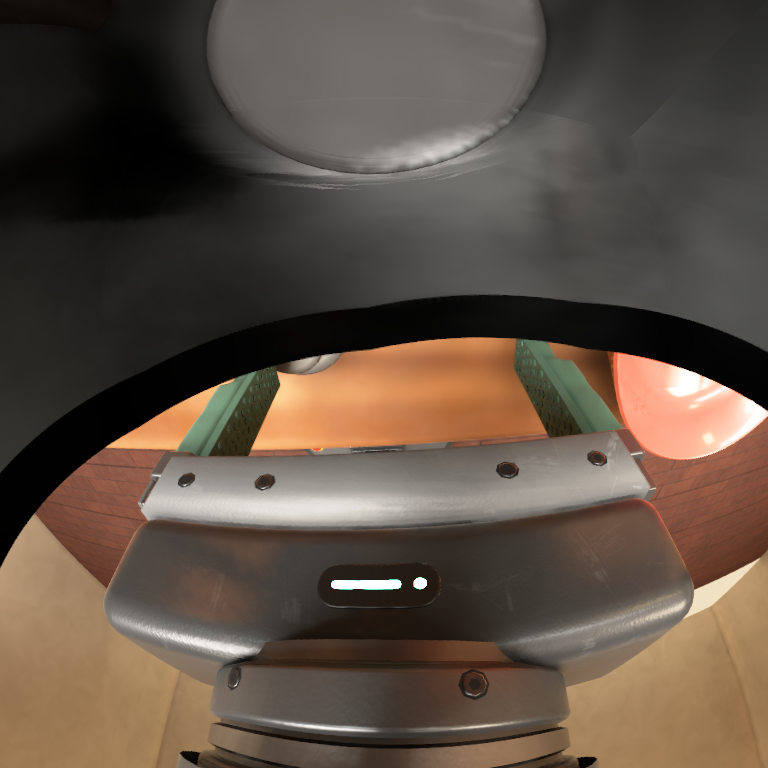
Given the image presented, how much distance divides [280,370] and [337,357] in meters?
0.03

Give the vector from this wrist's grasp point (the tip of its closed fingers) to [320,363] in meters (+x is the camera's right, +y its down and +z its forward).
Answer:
(-0.038, 0.001, 0.029)

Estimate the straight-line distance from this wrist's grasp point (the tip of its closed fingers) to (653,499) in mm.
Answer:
2377

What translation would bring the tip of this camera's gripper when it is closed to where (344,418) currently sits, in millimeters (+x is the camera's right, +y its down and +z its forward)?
(-28, 33, 58)

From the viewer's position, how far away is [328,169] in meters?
0.14

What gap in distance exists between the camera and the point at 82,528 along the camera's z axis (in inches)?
87.03

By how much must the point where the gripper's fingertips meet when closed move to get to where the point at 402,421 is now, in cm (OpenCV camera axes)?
(0.7, 3.5, 5.8)

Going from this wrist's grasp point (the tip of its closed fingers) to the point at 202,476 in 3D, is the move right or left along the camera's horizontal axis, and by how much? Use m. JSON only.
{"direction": "left", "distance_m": 0.046}

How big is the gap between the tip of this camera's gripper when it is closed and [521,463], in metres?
0.10

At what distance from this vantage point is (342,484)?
2.80 inches

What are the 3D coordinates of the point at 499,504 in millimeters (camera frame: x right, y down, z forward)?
(21, 22, 62)

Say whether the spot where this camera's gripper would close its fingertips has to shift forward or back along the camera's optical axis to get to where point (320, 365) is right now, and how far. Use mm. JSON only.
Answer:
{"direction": "forward", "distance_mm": 29}

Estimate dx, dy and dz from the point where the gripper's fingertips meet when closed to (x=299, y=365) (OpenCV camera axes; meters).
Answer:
(-0.045, 0.003, 0.011)

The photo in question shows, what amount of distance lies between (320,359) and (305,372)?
0.48 inches

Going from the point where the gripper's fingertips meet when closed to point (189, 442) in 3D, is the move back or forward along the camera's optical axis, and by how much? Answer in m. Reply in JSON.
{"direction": "back", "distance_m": 0.057}

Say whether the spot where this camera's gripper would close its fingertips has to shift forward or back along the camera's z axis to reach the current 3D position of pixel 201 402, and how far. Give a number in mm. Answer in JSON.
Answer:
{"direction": "forward", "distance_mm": 55}

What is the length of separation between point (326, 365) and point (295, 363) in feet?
0.07

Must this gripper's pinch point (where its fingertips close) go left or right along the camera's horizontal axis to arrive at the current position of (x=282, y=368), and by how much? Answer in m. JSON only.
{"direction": "left", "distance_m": 0.054}

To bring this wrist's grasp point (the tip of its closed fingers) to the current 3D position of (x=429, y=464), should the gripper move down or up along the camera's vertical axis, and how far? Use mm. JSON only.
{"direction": "down", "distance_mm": 28}

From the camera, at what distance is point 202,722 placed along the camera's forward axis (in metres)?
3.09
